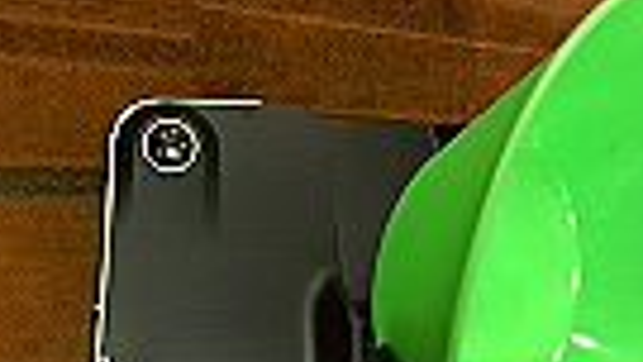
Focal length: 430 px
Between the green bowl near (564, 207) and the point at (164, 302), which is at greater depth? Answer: the point at (164, 302)
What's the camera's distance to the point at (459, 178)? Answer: 11.7 cm
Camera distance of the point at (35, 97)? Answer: 65.9 cm
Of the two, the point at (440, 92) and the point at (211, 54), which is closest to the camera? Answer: the point at (211, 54)
